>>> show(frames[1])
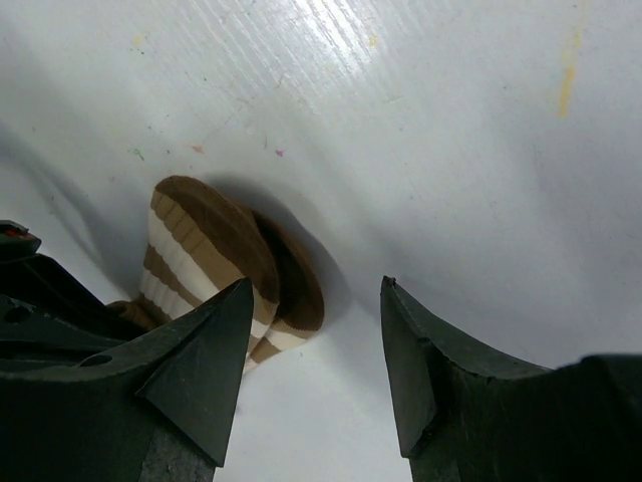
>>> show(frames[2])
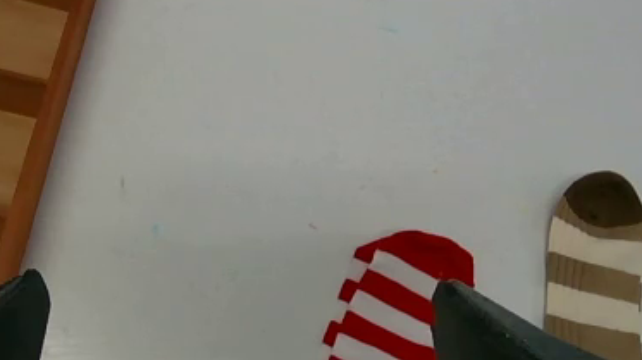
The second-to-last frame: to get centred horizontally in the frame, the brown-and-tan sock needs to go right.
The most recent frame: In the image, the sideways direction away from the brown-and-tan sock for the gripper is left.
